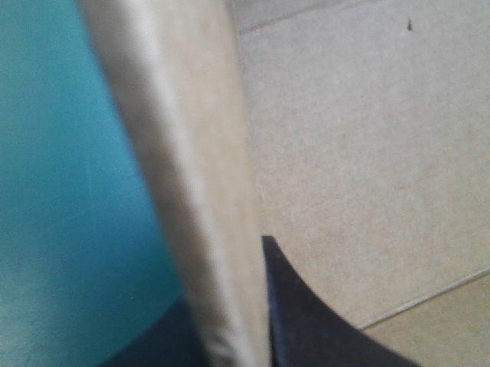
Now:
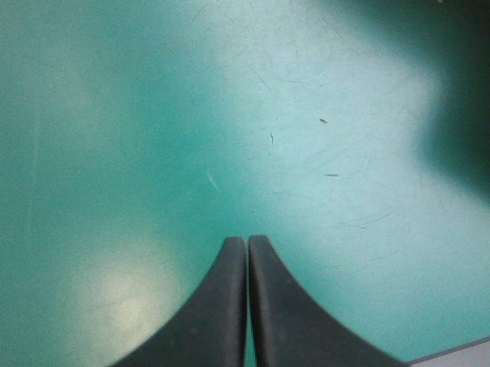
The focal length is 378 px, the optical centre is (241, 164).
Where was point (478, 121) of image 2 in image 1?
out of view
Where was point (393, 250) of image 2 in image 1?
out of view
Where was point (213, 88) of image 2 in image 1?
out of view
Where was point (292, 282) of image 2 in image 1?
on the gripper
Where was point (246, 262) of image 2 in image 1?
on the gripper
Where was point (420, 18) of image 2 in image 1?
out of view
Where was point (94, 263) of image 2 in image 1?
out of view
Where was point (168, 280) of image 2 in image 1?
out of view
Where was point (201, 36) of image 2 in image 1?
out of view
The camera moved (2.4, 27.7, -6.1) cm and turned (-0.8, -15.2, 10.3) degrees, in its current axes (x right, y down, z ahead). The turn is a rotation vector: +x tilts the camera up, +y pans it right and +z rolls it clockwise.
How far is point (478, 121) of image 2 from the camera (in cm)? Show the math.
In image 1: out of view, so can't triangulate
Depth ≈ 26.4 cm
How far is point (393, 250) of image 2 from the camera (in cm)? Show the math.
In image 1: out of view, so can't triangulate
Depth ≈ 25.5 cm
